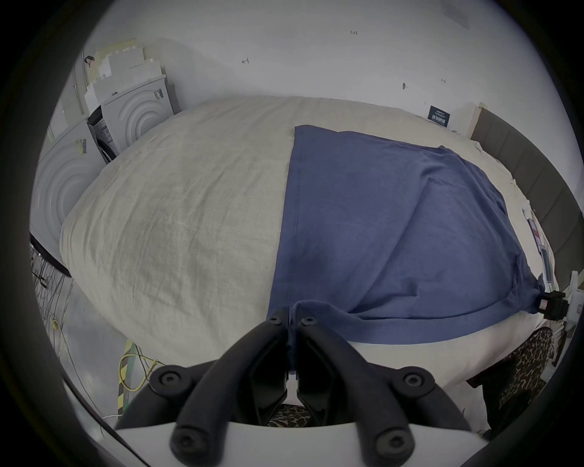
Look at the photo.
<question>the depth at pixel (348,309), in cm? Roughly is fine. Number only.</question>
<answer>16</answer>
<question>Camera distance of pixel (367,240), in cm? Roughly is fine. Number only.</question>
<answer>20</answer>
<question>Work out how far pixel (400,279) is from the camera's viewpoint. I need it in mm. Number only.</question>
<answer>172</answer>
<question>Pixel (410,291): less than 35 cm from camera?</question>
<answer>Yes.</answer>
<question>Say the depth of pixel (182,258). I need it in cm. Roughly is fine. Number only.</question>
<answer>19</answer>
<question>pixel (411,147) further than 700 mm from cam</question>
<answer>No.</answer>
